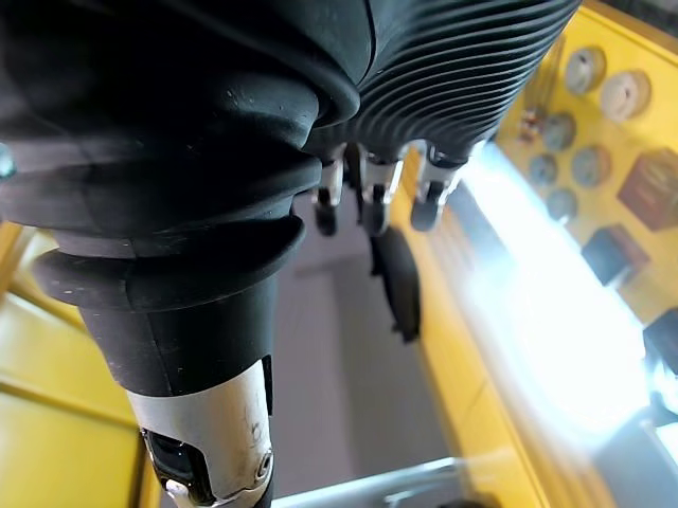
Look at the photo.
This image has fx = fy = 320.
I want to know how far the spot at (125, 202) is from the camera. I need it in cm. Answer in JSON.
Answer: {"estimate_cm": 4.9}
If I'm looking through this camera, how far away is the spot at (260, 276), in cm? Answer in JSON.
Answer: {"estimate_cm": 6.5}
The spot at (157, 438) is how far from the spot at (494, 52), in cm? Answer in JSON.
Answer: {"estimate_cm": 12.0}
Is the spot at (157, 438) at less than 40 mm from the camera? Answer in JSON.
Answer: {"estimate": false}
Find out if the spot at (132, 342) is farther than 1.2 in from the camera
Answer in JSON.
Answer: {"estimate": true}
